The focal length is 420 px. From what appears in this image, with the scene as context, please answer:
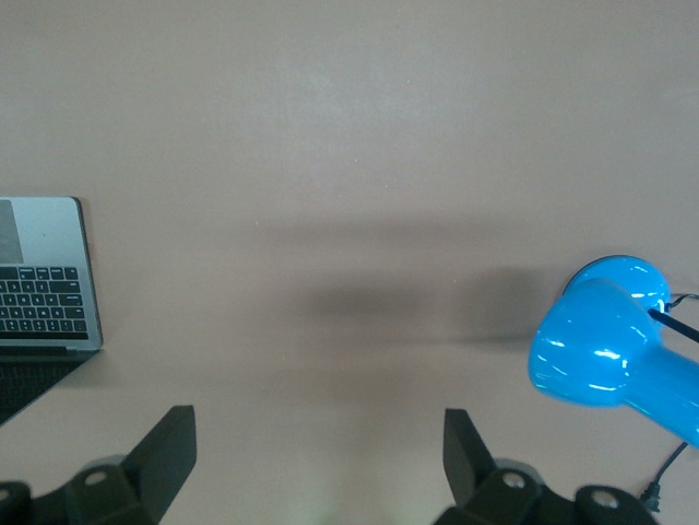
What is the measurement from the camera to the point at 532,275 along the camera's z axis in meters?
0.55

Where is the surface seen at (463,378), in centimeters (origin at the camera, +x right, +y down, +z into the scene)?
(15.6, 16.0, 59.0)

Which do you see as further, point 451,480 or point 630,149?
point 630,149

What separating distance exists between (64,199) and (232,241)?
213 millimetres

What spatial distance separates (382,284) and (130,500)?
1.550ft

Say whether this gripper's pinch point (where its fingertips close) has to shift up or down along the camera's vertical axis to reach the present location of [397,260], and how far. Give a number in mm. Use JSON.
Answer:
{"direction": "up", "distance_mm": 64}

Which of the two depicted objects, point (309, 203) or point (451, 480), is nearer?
point (451, 480)

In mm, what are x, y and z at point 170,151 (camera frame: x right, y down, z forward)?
(-224, -139, 520)

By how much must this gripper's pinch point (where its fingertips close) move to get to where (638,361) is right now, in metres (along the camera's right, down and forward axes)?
(0.220, 0.011, 0.142)

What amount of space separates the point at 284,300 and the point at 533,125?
1.252 feet

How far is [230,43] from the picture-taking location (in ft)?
1.61

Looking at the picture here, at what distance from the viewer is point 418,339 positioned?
0.58 metres

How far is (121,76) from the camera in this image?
50.0cm

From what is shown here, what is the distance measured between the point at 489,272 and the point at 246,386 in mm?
371

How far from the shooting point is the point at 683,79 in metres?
0.49

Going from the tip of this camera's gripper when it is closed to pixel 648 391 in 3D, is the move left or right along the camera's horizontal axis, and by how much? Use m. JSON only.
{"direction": "right", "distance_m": 0.222}

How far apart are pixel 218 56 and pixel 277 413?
1.564ft

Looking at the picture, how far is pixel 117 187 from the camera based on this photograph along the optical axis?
20.95 inches

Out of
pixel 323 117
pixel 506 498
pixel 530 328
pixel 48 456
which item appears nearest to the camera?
pixel 506 498

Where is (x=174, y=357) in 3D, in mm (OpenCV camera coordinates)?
(-249, 130, 589)

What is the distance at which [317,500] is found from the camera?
64.5 cm

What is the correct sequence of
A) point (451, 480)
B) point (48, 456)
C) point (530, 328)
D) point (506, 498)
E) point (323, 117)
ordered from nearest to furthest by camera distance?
point (506, 498), point (451, 480), point (323, 117), point (530, 328), point (48, 456)

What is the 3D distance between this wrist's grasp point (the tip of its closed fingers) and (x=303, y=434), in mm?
494

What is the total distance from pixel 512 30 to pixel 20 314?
0.72m

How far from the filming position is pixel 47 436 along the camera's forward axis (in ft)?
2.05

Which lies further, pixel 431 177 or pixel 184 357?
pixel 184 357

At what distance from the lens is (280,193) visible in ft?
1.74
